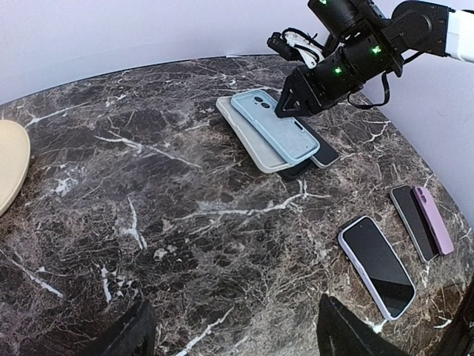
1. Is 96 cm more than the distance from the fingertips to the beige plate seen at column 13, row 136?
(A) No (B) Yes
(B) Yes
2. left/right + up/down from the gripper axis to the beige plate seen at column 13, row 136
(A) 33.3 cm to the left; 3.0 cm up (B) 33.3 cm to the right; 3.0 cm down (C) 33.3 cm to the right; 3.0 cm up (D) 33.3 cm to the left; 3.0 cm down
(A) 33.3 cm to the left; 3.0 cm up
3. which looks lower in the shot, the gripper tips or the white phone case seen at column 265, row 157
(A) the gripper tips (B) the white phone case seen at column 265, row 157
(A) the gripper tips
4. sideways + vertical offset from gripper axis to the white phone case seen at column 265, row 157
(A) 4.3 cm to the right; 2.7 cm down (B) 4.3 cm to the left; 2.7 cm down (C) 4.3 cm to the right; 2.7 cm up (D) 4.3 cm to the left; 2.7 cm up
(A) 4.3 cm to the right; 2.7 cm down
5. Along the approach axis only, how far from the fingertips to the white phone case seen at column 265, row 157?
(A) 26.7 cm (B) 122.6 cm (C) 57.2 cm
(A) 26.7 cm
